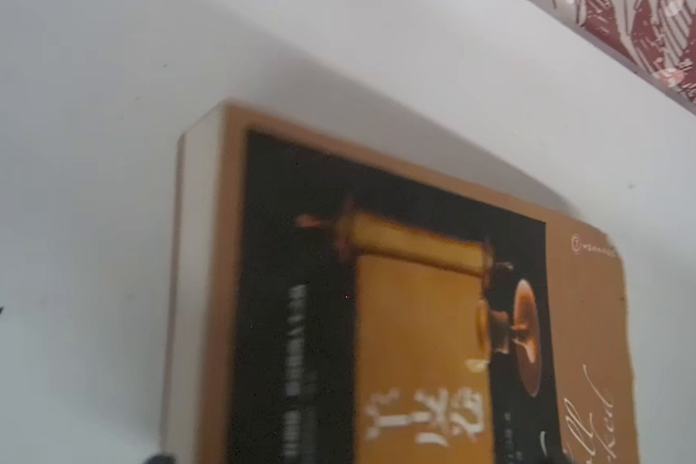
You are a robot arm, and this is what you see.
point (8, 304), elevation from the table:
0.0 inches.
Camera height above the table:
8.5 inches.
